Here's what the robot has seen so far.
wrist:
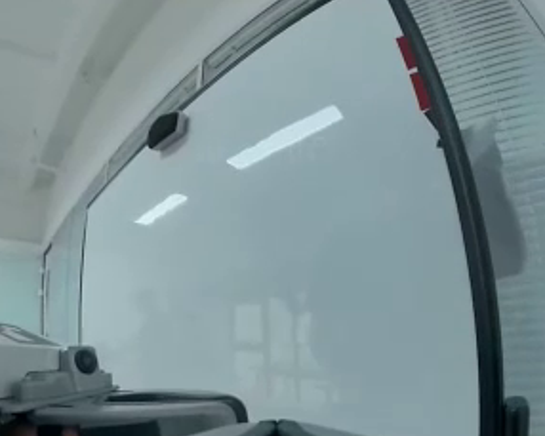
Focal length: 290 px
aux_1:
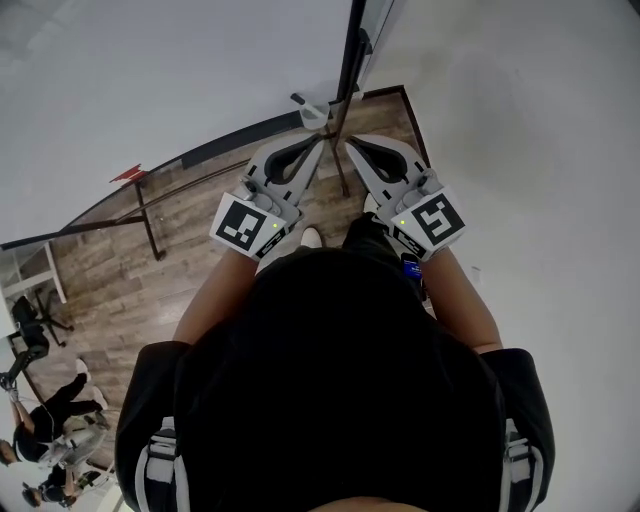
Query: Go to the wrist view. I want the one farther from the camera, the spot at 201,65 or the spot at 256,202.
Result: The spot at 201,65.
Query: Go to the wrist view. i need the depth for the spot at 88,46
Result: Approx. 208 centimetres.
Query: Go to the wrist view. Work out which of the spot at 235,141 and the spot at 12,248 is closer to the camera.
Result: The spot at 235,141.
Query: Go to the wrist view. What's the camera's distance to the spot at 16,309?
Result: Approx. 290 centimetres.
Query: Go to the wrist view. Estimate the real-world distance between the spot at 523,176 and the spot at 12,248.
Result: Approx. 479 centimetres.
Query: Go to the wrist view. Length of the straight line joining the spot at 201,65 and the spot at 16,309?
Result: Approx. 386 centimetres.
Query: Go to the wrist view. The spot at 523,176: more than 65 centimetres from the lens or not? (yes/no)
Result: No.
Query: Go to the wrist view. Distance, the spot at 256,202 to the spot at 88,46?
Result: Approx. 264 centimetres.
